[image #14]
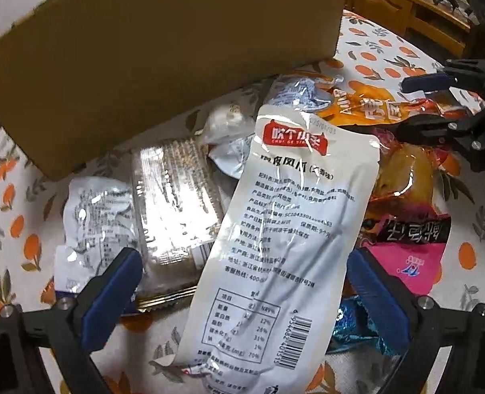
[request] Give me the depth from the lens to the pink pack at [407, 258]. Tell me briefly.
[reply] Somewhere near 11.0 centimeters.
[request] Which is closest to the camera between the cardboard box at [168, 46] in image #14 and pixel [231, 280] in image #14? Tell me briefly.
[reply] Pixel [231, 280] in image #14.
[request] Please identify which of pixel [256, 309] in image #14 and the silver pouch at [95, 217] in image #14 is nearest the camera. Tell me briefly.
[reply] Pixel [256, 309] in image #14, it seems.
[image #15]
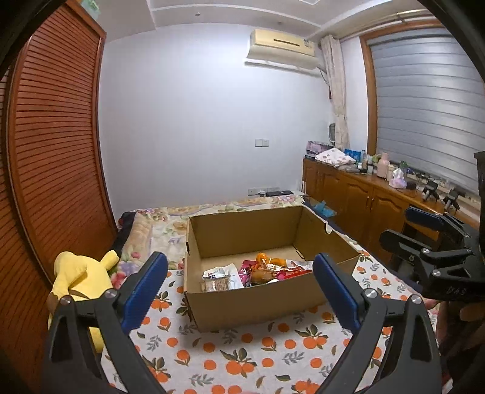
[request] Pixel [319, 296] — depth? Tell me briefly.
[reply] Approximately 29.4 centimeters.
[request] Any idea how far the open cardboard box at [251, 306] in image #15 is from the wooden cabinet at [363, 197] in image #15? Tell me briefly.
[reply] approx 154.7 centimeters
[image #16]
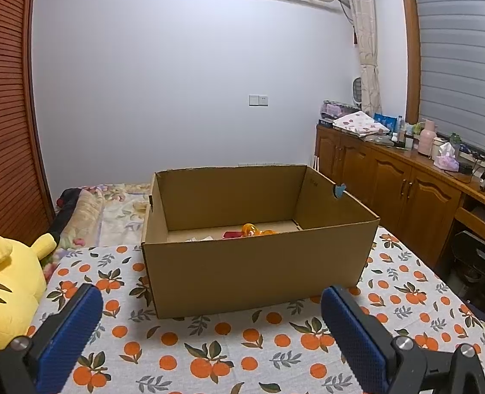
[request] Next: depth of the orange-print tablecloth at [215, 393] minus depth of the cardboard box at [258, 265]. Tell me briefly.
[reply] -8.1 centimeters, approximately.
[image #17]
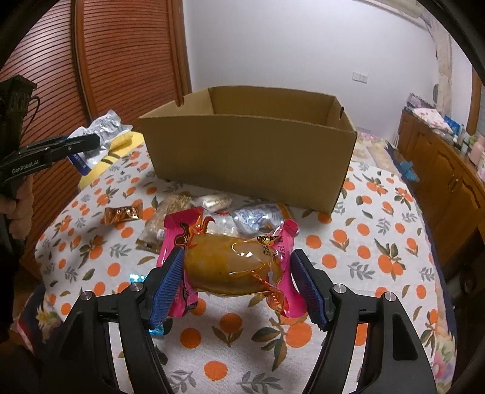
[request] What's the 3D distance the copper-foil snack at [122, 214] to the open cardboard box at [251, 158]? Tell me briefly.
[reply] About 20.4 centimeters, straight-line.
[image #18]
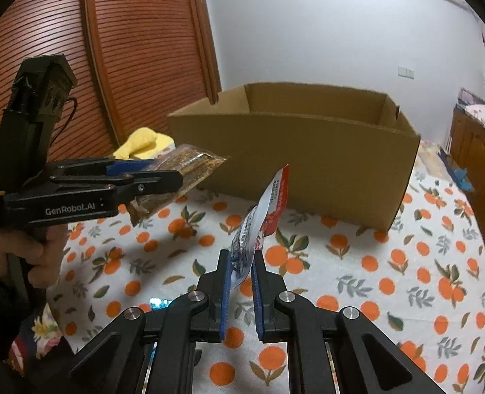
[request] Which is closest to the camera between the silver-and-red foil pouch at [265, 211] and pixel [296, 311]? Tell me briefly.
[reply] Pixel [296, 311] is nearer.
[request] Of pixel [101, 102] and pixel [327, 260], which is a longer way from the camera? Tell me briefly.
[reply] That's pixel [101, 102].
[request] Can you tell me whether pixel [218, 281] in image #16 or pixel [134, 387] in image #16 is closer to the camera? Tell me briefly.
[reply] Pretty sure it's pixel [134, 387] in image #16.
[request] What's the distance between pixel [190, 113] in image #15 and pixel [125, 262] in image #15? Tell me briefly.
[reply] Roughly 164.6 centimeters.
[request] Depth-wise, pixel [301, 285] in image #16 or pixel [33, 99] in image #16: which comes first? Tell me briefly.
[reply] The closer one is pixel [301, 285] in image #16.
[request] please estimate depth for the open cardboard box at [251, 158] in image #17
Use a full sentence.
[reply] The open cardboard box at [251, 158] in image #17 sits about 22.1 centimeters away.
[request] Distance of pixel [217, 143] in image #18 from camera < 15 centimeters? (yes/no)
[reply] no
